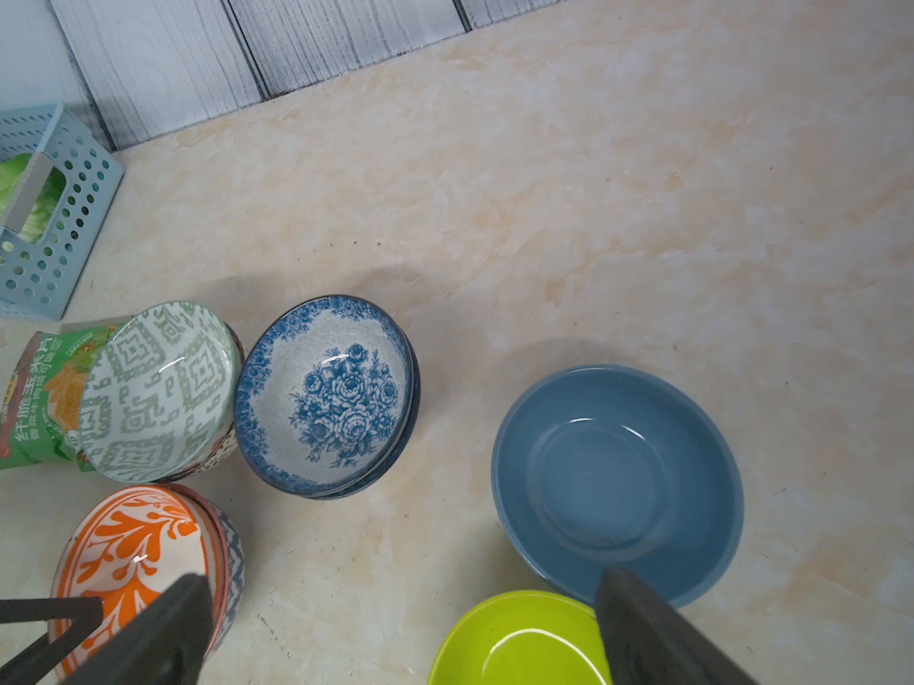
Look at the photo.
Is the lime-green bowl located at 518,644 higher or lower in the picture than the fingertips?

Lower.

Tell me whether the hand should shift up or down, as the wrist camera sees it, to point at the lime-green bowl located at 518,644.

Down.

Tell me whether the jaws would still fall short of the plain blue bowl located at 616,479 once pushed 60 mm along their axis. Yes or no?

Yes.

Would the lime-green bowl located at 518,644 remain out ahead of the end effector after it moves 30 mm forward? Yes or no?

Yes.

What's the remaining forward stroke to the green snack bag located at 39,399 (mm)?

Roughly 212 mm.

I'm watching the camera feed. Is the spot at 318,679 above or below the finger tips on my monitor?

Below.

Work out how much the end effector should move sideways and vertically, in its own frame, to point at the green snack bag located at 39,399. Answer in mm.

Left: 302 mm and down: 97 mm.

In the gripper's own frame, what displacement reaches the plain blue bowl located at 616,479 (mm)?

Right: 126 mm, down: 82 mm and forward: 114 mm.

